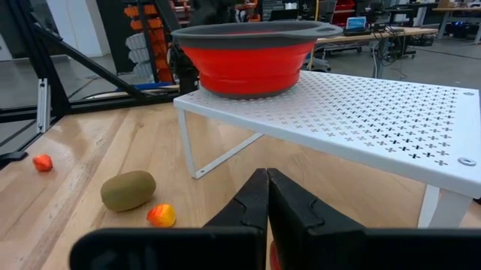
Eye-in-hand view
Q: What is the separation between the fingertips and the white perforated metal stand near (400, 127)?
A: 17.4 cm
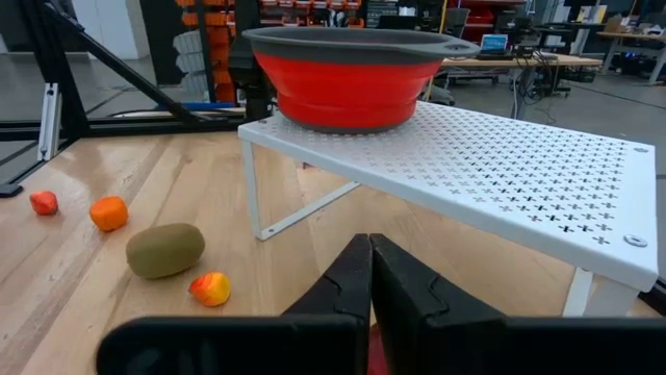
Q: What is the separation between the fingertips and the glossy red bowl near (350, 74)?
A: 17.2 cm
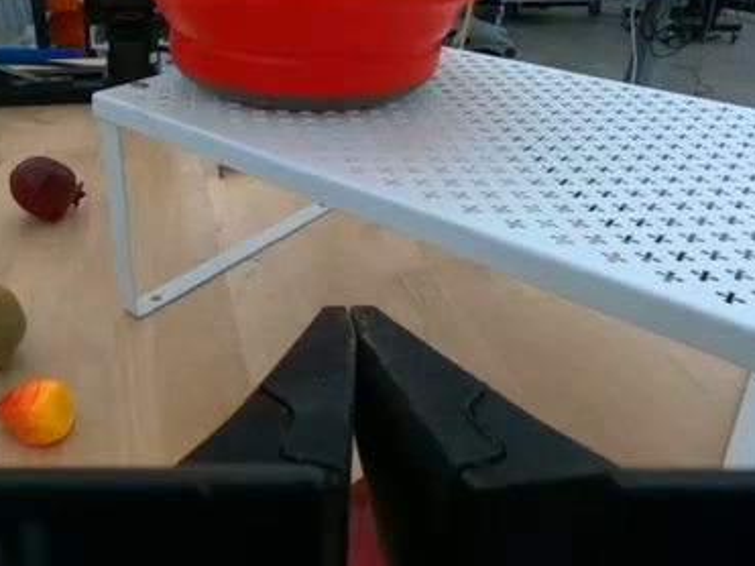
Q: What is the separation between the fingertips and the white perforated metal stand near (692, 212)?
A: 17.7 cm
